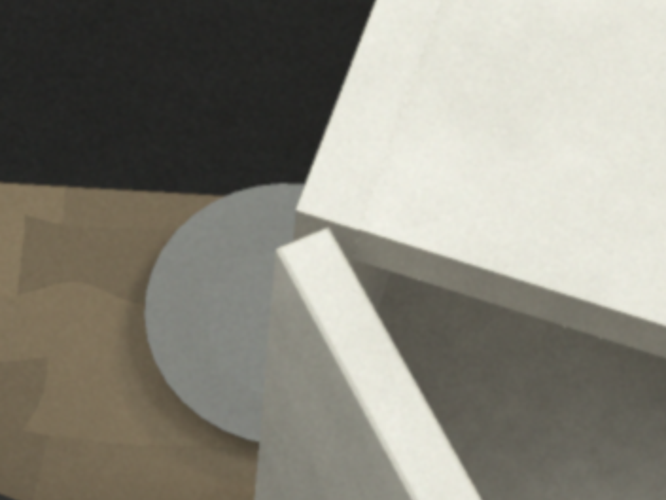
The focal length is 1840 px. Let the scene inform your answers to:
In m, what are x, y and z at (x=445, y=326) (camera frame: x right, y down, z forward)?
(0.038, 0.026, 0.623)

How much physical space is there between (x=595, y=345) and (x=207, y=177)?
1228mm

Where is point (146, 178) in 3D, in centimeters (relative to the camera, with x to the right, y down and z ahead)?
(-18.6, -7.1, 183.5)

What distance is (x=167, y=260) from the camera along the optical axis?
3.935ft

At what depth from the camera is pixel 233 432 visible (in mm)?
1145

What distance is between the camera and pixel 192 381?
1.166 meters

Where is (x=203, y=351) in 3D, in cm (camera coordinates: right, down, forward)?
(-8.3, 6.5, 118.7)

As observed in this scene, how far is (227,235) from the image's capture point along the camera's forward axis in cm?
122.1

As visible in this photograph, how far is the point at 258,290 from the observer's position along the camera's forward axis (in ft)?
3.981

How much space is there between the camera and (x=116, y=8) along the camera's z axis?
1.578 meters

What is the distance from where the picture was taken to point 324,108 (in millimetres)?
1710

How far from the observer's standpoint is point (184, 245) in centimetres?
120.8

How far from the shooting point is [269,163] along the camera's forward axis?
180.1cm
